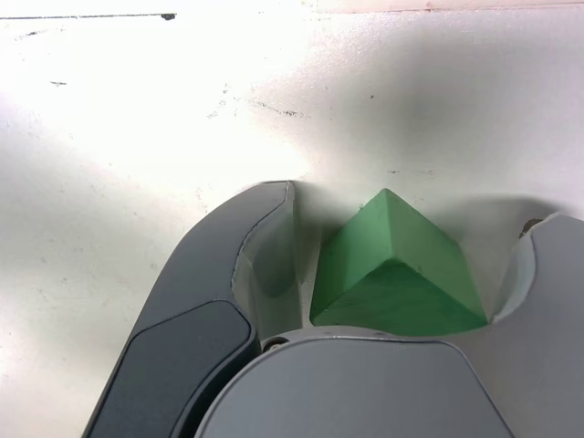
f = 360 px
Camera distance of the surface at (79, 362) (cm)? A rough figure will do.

24 centimeters

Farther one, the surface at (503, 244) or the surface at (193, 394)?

the surface at (503, 244)

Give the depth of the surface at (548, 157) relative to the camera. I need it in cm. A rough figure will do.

11 centimeters

